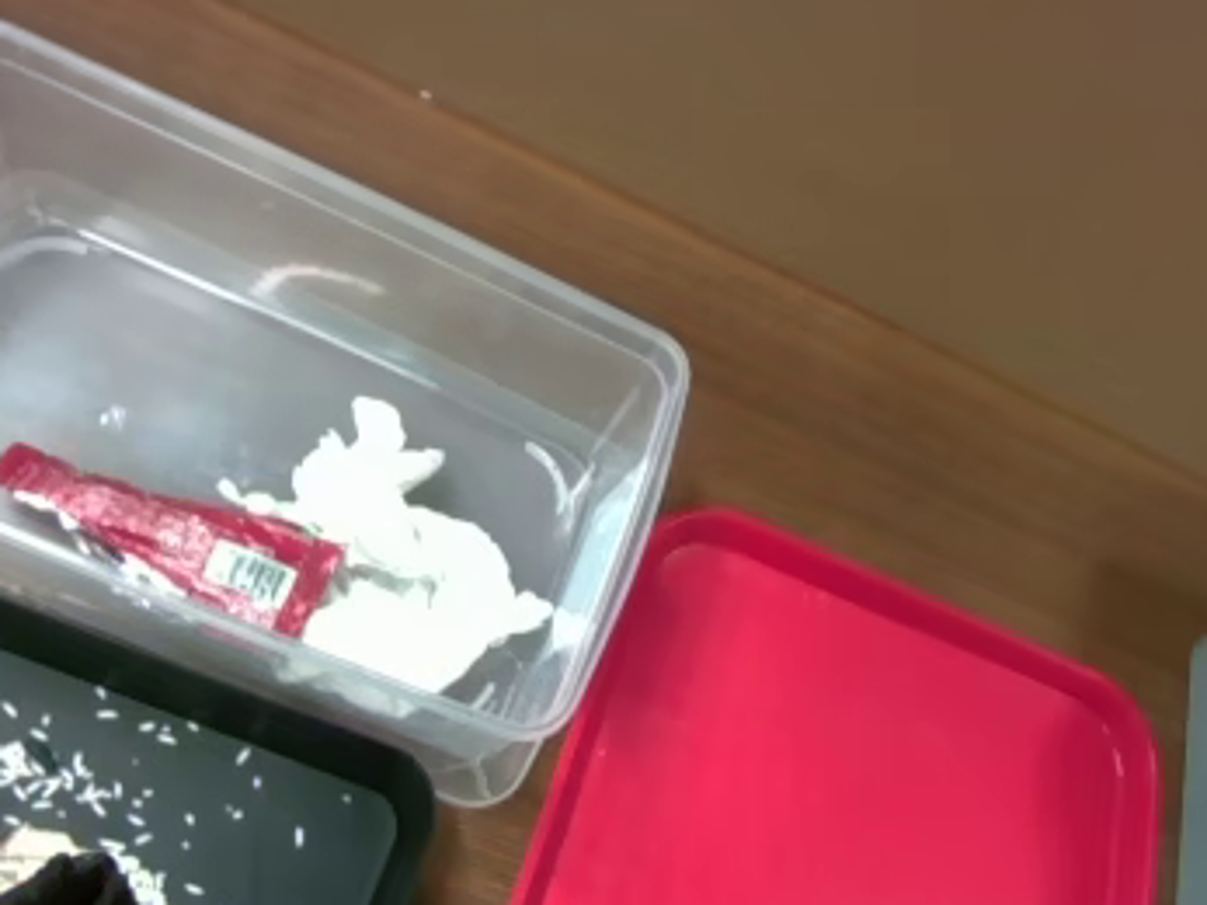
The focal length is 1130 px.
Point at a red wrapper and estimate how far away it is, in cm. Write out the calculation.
Location: (248, 562)
Edge pixels: (2, 458), (322, 595)
Span in the image = sqrt((322 - 2)**2 + (595 - 458)**2) = 348 px
Actual span ~ 13.5 cm
Depth = focal length * actual span / span in the image = 1130 * 13.5 / 348 = 43.8 cm
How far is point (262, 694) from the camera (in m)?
0.433
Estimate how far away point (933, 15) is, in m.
0.504
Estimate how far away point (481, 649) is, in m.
0.476
